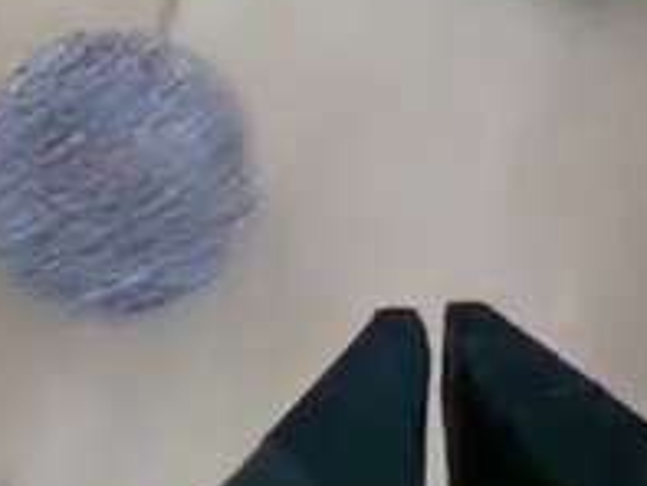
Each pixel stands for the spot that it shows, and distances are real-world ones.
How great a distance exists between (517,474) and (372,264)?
20.2cm

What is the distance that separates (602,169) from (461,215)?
0.044 meters

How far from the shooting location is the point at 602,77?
0.294 metres

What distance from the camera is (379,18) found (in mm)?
280

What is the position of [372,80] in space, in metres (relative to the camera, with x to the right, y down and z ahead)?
(0.013, -0.043, 0.280)

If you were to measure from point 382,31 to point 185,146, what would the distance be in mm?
73

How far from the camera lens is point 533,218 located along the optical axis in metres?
0.289

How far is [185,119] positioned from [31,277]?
5.0 centimetres

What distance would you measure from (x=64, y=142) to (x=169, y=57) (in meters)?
0.030

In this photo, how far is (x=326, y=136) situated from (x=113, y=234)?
67mm

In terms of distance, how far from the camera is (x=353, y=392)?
0.085 meters

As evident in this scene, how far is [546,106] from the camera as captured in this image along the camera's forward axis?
29.0 centimetres

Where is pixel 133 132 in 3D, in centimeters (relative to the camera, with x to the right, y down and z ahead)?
(-4.2, -2.4, 23.4)

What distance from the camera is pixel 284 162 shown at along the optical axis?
27.5 centimetres

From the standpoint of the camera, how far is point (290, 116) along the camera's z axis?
275 millimetres

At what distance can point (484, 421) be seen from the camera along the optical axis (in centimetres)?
8.6

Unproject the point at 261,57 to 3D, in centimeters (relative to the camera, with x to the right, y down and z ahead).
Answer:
(-1.6, -4.8, 27.3)

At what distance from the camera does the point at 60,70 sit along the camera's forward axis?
23.3 centimetres
